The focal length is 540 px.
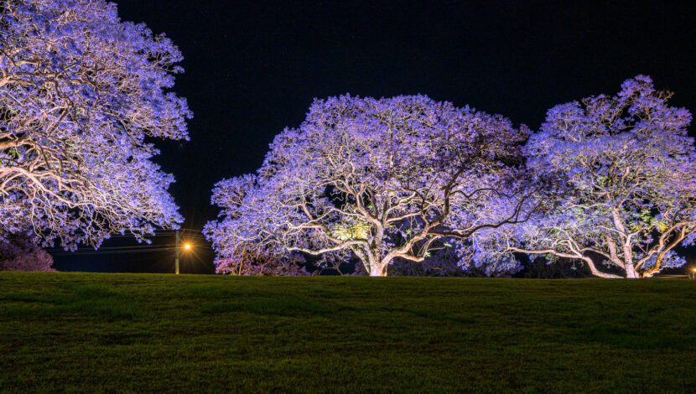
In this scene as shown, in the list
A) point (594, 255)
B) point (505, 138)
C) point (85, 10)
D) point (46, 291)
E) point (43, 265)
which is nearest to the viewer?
point (46, 291)

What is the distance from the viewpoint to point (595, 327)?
10328 mm

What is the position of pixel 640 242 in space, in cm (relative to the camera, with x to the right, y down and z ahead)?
(1623, 254, 2981)

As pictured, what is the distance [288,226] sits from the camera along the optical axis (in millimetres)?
27469

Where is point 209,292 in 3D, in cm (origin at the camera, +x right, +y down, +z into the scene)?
(-328, 225, 1270)

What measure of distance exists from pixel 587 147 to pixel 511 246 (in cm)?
722

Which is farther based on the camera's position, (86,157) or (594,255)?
(594,255)

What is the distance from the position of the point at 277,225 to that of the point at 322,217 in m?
2.49

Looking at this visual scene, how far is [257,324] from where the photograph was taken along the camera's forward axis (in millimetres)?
9703

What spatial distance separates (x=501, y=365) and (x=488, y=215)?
20186 mm

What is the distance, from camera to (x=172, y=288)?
13.2m

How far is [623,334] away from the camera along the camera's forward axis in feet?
32.3

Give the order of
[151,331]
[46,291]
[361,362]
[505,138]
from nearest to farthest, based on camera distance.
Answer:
1. [361,362]
2. [151,331]
3. [46,291]
4. [505,138]

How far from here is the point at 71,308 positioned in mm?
10453

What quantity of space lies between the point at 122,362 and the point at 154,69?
12689 millimetres

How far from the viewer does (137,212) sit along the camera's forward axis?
59.9 ft

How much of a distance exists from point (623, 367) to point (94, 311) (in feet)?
30.1

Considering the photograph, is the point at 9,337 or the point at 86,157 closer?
the point at 9,337

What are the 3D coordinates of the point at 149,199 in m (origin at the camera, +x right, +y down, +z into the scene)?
(-6.70, 0.10, 18.14)

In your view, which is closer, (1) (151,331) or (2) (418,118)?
(1) (151,331)

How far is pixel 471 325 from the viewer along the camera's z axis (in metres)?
10.3

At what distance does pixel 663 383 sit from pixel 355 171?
20073 mm

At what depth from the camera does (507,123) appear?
2388cm
